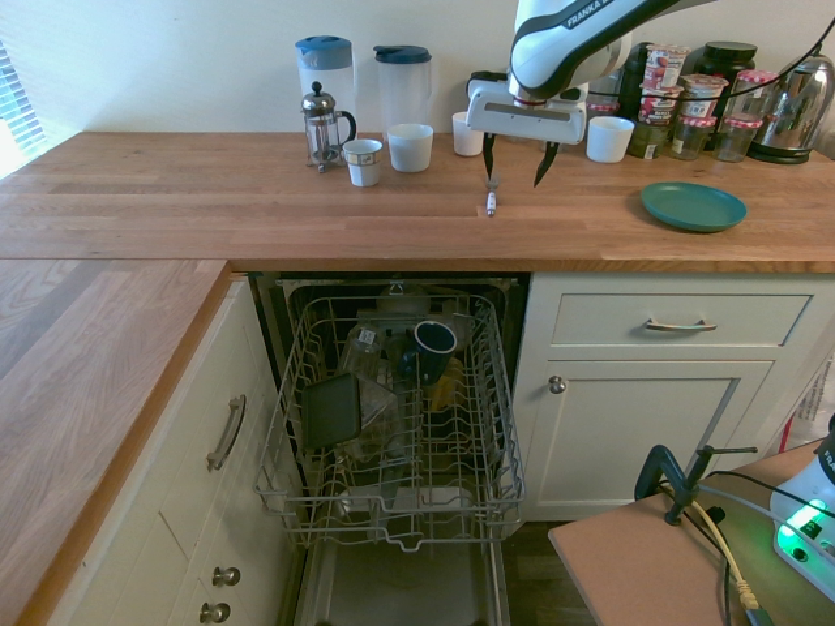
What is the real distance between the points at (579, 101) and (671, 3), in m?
0.27
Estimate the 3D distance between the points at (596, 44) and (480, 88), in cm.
26.9
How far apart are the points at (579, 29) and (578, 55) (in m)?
0.03
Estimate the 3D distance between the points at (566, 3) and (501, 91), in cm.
16.2
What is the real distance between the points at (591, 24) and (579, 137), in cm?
28.1
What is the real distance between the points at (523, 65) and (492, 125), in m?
0.21
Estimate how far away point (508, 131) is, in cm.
88.6
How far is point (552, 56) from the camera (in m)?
0.64
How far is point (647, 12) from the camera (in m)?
0.56
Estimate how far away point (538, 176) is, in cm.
94.4
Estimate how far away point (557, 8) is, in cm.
71.8
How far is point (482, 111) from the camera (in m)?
0.87
